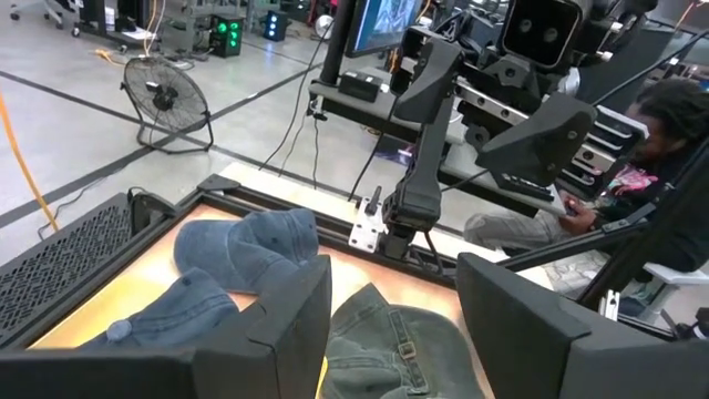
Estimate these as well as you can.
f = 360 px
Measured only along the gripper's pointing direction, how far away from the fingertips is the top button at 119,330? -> 14.0 cm
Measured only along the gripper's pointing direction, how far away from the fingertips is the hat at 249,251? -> 36.0 cm
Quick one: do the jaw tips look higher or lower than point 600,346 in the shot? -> higher
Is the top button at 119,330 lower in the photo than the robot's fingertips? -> yes
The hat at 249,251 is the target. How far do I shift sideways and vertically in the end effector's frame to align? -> left: 16.5 cm, down: 18.3 cm
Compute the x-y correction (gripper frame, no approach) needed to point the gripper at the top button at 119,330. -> left: 20.5 cm, down: 14.1 cm
